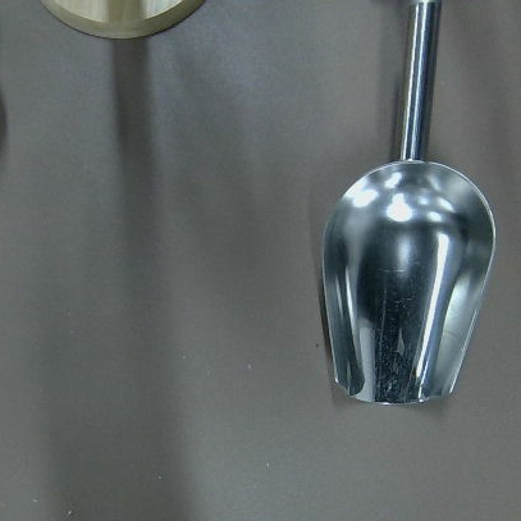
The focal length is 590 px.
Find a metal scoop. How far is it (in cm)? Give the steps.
Position in the image: (410, 231)
Edges: (351, 188), (493, 223)
Span in the image = sqrt((493 - 351)^2 + (223 - 188)^2) = 146 px
True span: about 8.1 cm
Distance = focal length * true span / span in the image = 590 * 8.1 / 146 = 32.7 cm
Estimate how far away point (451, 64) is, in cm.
38.4
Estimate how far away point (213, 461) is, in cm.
38.2
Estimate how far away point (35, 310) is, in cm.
40.0
